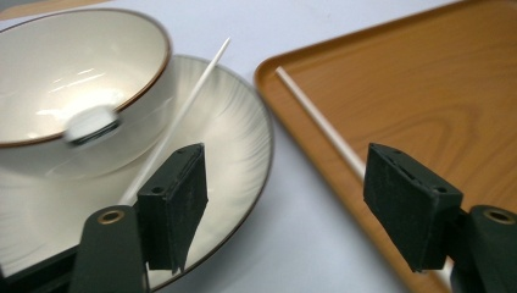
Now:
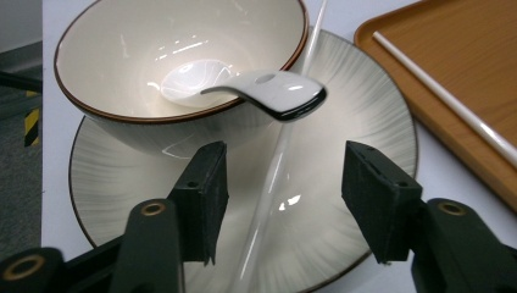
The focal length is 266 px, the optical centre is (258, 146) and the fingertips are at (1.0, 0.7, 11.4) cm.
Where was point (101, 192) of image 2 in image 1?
out of view
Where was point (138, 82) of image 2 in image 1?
[28, 111]
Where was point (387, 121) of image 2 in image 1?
[258, 147]
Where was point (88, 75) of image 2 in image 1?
out of view
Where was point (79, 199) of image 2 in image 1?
out of view
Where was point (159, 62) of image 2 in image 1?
[54, 94]
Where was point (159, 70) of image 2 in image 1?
[55, 99]
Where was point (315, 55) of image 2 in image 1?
[211, 88]
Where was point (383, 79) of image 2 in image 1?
[260, 110]
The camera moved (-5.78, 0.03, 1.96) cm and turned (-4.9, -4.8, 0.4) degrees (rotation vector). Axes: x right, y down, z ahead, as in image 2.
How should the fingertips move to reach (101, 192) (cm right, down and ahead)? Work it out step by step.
In image 1: out of view, so can't triangulate
Estimated depth ≈ 13.5 cm
Right of the camera = (x − centre x) × depth / focal length = (101 − 258) × 13.5 / 266 = -8.0 cm
Down from the camera = (y − centre y) × depth / focal length = (192 − 146) × 13.5 / 266 = 2.3 cm
Offset = (right, down, depth) − fingertips = (-8.0, 2.3, 13.5) − (1.0, 0.7, 11.4) = (-9.0, 1.6, 2.1) cm
Between the fingers? no
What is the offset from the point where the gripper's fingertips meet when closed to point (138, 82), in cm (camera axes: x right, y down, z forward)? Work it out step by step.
In image 1: (28, 111)
Lens distortion: small
Without the rotation = (28, 111) rotated by (4.9, 4.8, -0.4) degrees = (61, 92)
Disparity in x = 61 − 138 = -77 px
Pixels from centre = 61 − 258 = -197 px
Depth = (focal length × move right − pixels from centre × move ahead) / disparity = (266 × (-5.78) − (-197) × 1.96) / (-77) = (-1537.48 − (-386.12)) / (-77) = -1151.36 / (-77) = 15.0 cm
Right of the camera = (x − centre x) × depth / focal length = (138 − 258) × 15.0 / 266 = -6.8 cm
Down from the camera = (y − centre y) × depth / focal length = (82 − 146) × 15.0 / 266 = -3.6 cm
Offset = (right, down, depth) − fingertips = (-6.8, -3.6, 15.0) − (1.0, 0.7, 11.4) = (-7.8, -4.3, 3.6) cm
Between the fingers? no
